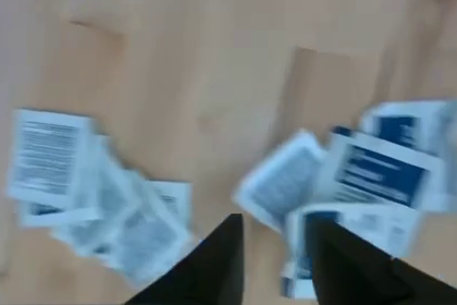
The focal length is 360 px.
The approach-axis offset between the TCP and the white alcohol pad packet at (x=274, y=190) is 62 millimeters.
